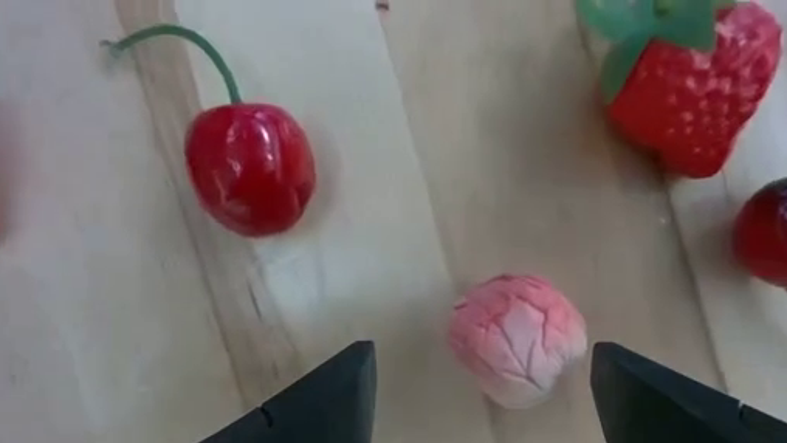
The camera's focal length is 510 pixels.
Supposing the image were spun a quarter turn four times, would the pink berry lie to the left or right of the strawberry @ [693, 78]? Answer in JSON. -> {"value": "left"}
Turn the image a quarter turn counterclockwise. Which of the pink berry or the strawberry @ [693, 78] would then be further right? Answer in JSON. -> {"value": "the pink berry"}
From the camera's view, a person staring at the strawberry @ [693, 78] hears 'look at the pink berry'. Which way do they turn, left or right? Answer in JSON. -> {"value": "left"}
